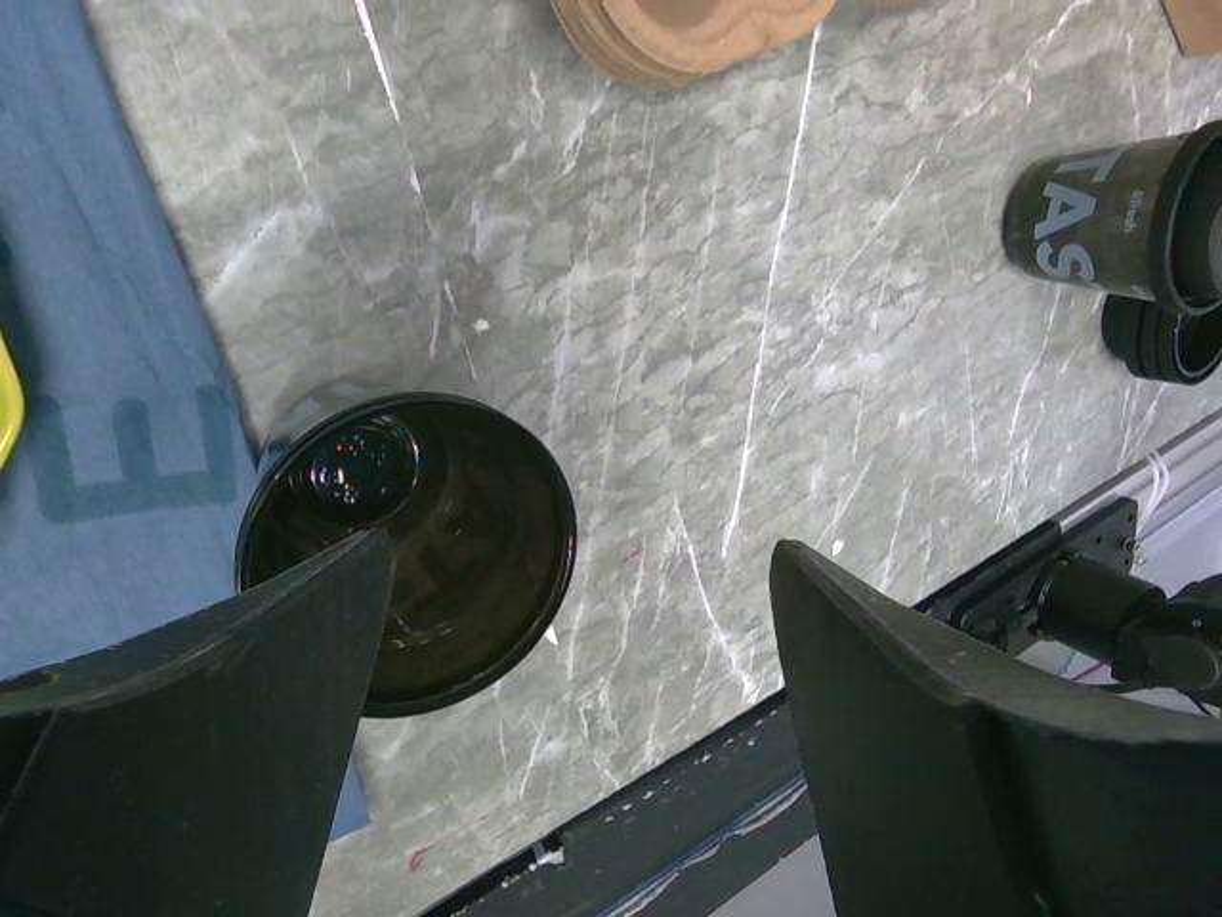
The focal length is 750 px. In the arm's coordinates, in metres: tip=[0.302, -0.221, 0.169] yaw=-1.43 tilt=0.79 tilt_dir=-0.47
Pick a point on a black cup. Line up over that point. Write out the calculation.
Black cup: pixel (468, 495)
Spot straight below the gripper: (394, 420)
Gap right in the image ~ 0.019 m
Gap up in the image ~ -0.025 m
Image right, in the arm's axes = (cos(yaw), sin(yaw)) = (cos(-1.43), sin(-1.43)) = (0.140, -0.990)
Image up, in the arm's axes = (-sin(yaw), cos(yaw)) = (0.990, 0.140)
Move = gap right * image right + gap up * image up = 0.019 * (0.140, -0.990) + (-0.025) * (0.990, 0.140) = (-0.022, -0.022) m
New position = tip + move = (0.302, -0.221) + (-0.022, -0.022) = (0.280, -0.243) m
Length of the move = sqrt((-0.022)**2 + (-0.022)**2) = 0.031 m
Already lined up (within 0.02 m)? 0.031 >= 0.02, so no
